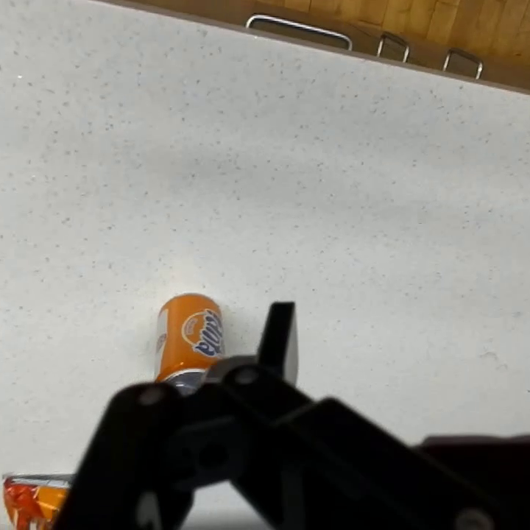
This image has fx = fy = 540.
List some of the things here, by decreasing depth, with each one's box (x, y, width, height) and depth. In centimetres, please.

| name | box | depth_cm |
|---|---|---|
| orange snack bag | [3, 475, 69, 55] | 53.8 |
| orange soda can | [155, 294, 69, 101] | 43.0 |
| round metal object | [138, 386, 27, 20] | 10.5 |

